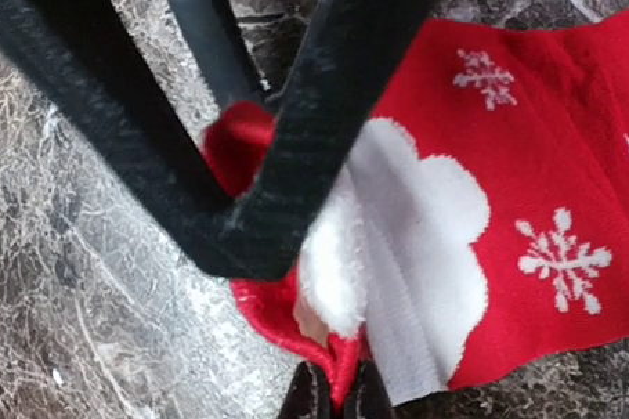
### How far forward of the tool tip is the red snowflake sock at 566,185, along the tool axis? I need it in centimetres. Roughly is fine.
4cm from the fingertips.

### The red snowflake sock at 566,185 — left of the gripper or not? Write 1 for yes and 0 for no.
0

